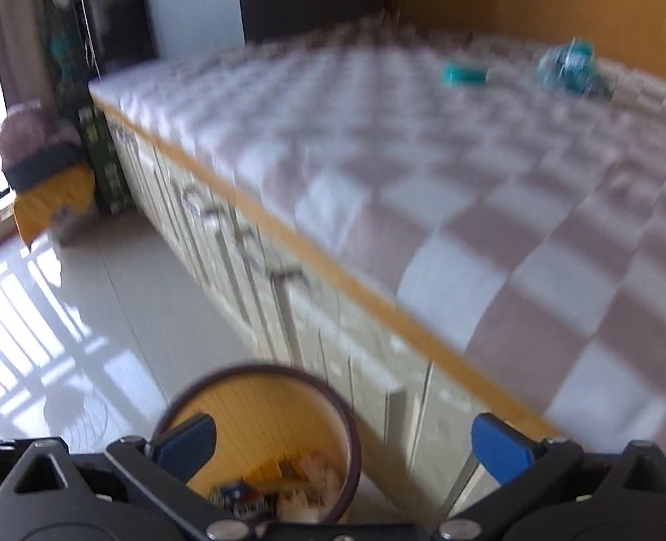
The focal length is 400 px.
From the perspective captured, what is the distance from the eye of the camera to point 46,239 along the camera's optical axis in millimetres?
1353

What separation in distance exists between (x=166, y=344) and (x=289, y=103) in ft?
2.33

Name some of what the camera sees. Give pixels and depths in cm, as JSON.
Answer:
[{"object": "checkered cover", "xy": [499, 205], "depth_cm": 18.5}, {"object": "bin", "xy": [347, 424], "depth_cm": 40.6}]

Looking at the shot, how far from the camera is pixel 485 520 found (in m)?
0.05

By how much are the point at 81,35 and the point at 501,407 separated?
1.88m

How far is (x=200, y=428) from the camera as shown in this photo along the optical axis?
10.9 centimetres

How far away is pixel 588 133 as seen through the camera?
0.28 metres

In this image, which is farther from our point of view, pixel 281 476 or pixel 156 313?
pixel 156 313

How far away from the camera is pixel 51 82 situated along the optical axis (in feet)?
4.16

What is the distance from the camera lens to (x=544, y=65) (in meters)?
0.39

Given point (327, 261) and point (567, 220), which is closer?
point (567, 220)

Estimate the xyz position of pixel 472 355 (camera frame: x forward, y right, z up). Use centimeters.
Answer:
(14.8, 5.6, -3.3)

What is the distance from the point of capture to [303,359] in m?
0.49

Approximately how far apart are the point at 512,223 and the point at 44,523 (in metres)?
0.20

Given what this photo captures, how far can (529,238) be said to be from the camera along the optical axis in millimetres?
164

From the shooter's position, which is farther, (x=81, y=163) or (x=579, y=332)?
(x=81, y=163)

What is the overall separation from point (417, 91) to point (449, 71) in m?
0.08

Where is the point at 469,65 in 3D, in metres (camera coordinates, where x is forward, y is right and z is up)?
(0.484, 0.187, 0.295)
